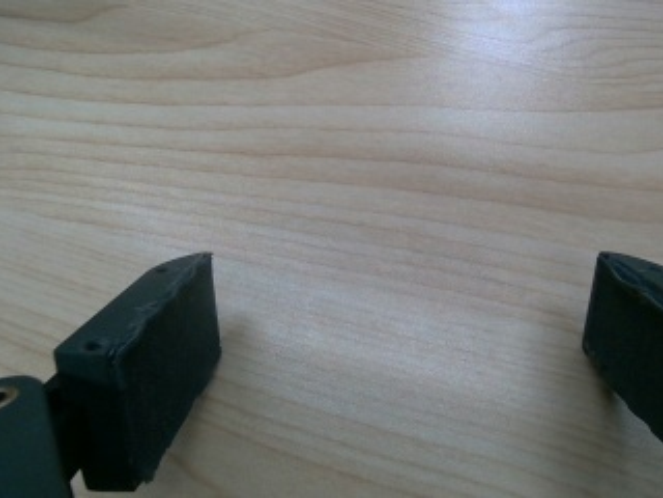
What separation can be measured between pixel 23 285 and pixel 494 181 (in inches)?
4.85

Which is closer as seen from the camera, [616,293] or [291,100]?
[616,293]

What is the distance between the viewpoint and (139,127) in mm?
138

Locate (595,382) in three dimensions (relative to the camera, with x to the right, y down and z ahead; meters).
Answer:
(0.058, 0.029, 0.094)

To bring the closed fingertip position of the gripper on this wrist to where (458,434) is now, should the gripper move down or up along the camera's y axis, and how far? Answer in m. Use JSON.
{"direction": "down", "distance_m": 0.032}

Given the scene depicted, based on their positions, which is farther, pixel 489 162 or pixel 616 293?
pixel 489 162

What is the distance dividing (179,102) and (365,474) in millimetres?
117

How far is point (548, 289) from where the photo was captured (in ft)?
0.34

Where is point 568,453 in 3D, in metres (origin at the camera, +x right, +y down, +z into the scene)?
(0.048, 0.042, 0.088)

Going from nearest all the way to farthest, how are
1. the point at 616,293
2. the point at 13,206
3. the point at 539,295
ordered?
the point at 616,293, the point at 539,295, the point at 13,206

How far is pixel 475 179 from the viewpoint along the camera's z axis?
0.399ft

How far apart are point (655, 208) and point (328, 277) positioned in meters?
0.09

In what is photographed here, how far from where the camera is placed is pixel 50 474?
48 millimetres

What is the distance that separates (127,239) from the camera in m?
0.12

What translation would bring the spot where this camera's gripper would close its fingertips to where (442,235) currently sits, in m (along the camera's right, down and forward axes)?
(0.012, -0.010, 0.003)

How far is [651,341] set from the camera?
0.07 m

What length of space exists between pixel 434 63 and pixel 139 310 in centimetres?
12.0

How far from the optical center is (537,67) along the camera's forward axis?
14.1 centimetres

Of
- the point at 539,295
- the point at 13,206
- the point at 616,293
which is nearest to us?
the point at 616,293

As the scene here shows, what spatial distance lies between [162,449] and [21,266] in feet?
0.25

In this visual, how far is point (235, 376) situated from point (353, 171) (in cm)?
6.2

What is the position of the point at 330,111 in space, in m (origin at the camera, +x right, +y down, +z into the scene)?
(0.000, -0.042, 0.137)

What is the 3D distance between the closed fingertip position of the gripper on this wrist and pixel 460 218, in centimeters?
2.3

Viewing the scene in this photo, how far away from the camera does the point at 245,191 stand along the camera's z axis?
0.12 m

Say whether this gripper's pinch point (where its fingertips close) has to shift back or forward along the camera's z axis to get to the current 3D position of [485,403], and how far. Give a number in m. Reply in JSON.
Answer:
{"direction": "back", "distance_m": 0.018}

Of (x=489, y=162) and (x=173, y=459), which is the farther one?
(x=489, y=162)

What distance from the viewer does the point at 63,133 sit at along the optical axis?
0.14 meters
